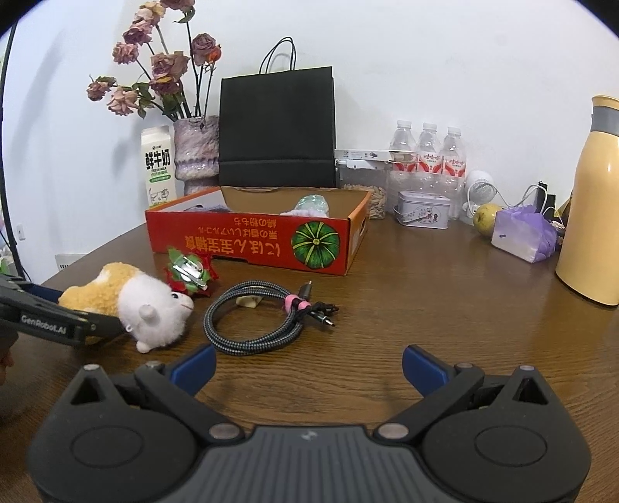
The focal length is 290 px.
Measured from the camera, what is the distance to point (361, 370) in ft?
0.677

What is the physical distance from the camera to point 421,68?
51.5 centimetres

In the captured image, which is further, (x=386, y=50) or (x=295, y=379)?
(x=386, y=50)

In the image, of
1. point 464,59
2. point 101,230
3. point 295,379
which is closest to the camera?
point 295,379

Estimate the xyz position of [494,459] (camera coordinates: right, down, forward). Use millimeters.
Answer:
(36, 36, 40)

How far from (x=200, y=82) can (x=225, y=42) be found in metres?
0.212

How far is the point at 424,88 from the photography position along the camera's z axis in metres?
0.538

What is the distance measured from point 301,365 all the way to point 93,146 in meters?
1.034

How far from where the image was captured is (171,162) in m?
0.572

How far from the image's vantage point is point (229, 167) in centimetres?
58.7

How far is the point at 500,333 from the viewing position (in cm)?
23.3

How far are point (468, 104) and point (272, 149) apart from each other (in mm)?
495

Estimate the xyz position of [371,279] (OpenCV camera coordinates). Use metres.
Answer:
(0.073, 0.001, 0.342)

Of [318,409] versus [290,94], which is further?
[290,94]

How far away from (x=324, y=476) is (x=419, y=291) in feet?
0.974

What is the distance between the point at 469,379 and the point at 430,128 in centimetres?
65.6

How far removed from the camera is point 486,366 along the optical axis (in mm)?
197

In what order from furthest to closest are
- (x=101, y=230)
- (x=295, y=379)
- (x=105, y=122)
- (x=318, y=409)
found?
(x=101, y=230) > (x=105, y=122) > (x=295, y=379) > (x=318, y=409)

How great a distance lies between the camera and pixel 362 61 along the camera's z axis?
1.751ft

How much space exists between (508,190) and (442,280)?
50.3 centimetres

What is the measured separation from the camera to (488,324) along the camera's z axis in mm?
249

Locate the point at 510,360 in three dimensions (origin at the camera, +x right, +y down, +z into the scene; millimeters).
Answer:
(175, 71, 200)
